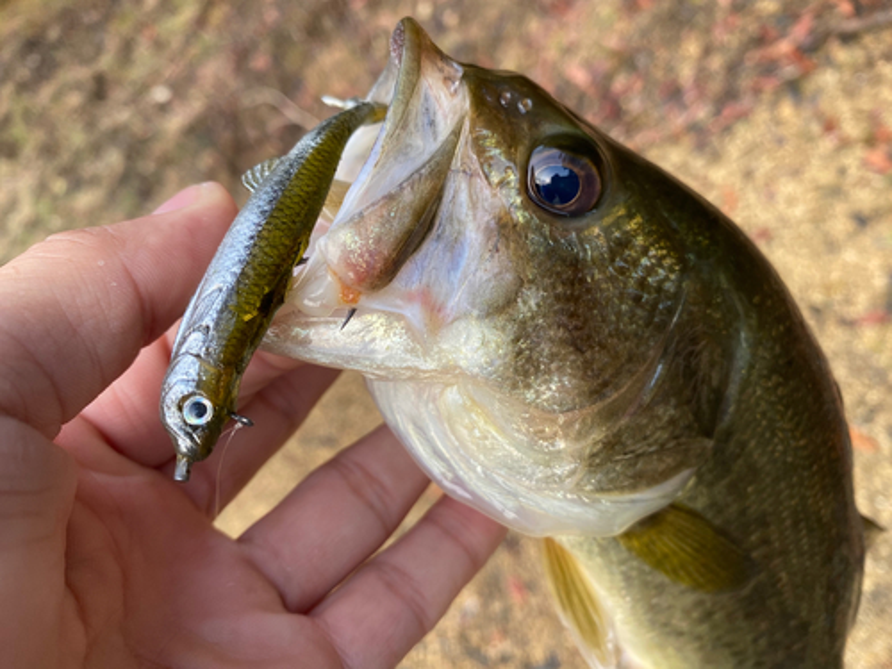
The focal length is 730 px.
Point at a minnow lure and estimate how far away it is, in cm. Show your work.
Position in the image: (250, 284)
Edge pixels: (175, 477), (357, 102)
Size in the image = √((357 − 175)² + (477 − 102)²) = 417 px
Actual size ≈ 8.8 cm
Depth = focal length × actual size ÷ size in the image = 730 × 8.8 ÷ 417 = 15.4 cm
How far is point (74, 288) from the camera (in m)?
0.188
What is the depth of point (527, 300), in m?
0.175
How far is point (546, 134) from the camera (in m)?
0.173
